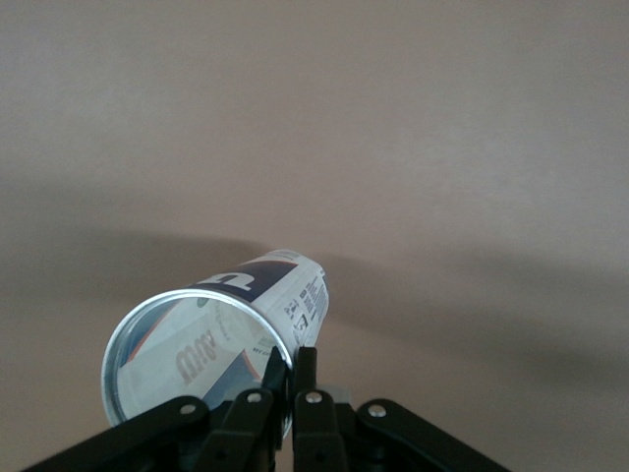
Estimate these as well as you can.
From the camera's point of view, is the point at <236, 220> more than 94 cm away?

No

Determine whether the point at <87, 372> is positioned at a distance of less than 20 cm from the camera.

No

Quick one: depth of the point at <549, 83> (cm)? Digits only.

40.8

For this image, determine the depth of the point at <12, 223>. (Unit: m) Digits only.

0.394

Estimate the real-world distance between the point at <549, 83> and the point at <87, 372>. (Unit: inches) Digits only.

23.7

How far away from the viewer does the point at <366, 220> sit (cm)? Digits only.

41.9

